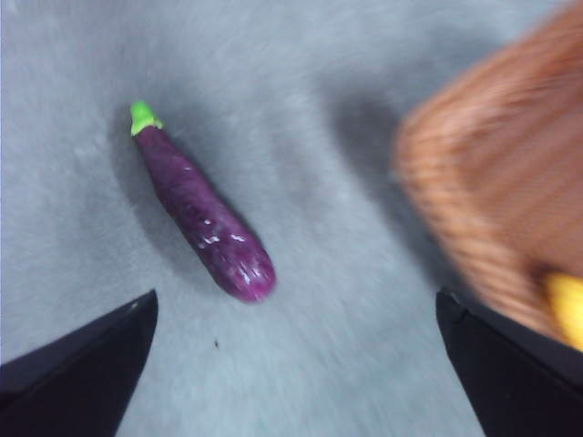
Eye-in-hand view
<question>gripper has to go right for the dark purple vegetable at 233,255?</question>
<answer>No</answer>
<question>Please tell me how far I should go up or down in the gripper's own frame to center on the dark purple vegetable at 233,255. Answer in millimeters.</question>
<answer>Down 48 mm</answer>
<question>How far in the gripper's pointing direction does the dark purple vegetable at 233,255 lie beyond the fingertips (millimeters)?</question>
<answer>Approximately 136 mm</answer>
